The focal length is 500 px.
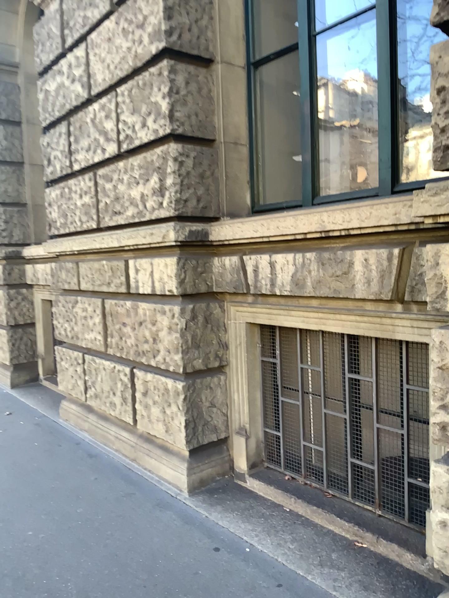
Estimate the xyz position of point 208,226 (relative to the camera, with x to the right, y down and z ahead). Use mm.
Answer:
(-100, -430, 3238)

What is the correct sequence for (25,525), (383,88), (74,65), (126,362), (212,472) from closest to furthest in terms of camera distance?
(383,88) < (25,525) < (212,472) < (126,362) < (74,65)

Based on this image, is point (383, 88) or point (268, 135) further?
point (268, 135)

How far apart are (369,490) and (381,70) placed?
2.26 meters

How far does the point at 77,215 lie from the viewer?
4.29 metres

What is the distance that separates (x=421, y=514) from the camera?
252 centimetres

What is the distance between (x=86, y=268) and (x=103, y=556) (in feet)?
7.73

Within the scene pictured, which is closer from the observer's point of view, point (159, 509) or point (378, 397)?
point (378, 397)

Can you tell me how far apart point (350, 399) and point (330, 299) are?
23.8 inches

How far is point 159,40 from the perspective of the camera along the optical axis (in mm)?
3176

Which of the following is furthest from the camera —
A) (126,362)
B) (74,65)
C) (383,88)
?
(74,65)

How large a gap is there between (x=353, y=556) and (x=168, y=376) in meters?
1.54

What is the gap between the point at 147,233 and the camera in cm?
343

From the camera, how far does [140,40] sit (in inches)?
131

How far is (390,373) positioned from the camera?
101 inches

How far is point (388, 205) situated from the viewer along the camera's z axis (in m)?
1.98

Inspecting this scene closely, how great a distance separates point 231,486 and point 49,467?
150cm

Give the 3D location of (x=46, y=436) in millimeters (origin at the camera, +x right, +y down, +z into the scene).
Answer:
(-1587, 1298, 4453)

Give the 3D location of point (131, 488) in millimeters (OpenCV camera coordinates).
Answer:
(-635, 1345, 3404)

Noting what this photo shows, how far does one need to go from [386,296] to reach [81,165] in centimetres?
285

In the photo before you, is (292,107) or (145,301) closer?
(145,301)

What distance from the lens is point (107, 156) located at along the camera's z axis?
3.73 m

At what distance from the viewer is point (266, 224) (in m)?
2.90
